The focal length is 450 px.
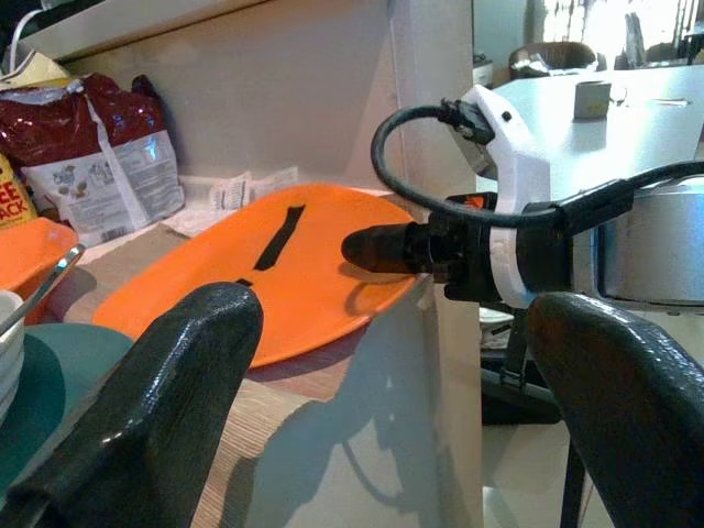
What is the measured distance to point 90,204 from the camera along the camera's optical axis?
0.499m

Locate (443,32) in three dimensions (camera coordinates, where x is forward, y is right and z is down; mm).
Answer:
(350, 67, -180)

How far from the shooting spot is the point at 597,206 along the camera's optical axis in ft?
0.615

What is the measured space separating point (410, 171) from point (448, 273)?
6.05 inches

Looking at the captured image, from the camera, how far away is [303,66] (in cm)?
39.5

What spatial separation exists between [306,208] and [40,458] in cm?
35.6

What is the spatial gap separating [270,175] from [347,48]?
17.5cm

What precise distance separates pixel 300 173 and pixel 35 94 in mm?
301

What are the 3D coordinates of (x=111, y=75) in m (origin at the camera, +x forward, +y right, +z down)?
(0.605, -0.335, -0.254)

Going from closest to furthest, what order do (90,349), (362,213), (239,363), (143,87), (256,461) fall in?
(239,363), (256,461), (90,349), (362,213), (143,87)

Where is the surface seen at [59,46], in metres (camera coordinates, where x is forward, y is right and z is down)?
(0.599, -0.400, -0.290)

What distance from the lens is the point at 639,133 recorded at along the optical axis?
86.4 cm

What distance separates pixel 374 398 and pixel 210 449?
0.330 meters

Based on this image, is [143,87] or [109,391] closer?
[109,391]

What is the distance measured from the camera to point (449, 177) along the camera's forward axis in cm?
40.4

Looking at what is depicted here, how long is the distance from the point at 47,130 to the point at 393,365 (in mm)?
432

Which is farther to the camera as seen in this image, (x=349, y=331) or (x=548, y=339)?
(x=349, y=331)

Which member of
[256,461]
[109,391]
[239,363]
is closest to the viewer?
[109,391]

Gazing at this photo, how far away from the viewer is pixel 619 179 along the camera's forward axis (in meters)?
0.192

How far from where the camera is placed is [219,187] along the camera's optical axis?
1.789 feet

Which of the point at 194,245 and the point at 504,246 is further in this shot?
the point at 194,245

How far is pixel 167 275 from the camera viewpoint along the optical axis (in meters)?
0.373

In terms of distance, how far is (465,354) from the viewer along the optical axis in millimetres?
532
